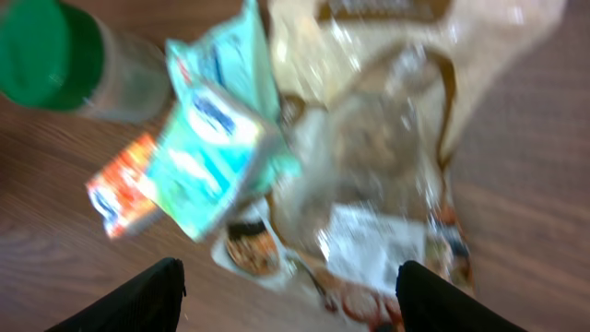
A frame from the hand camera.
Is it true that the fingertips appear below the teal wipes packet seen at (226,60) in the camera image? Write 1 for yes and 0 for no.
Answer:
1.
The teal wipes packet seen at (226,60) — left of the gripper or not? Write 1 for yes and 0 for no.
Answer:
1
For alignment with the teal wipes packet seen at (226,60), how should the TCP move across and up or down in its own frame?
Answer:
Shift 41 mm to the left and 53 mm up.
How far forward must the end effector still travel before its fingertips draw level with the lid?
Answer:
98 mm ahead.
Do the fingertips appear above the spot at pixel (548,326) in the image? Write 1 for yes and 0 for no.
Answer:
1.
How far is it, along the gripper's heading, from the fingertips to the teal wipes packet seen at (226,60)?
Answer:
121 mm ahead.
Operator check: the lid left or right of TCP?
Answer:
Confirmed: left.
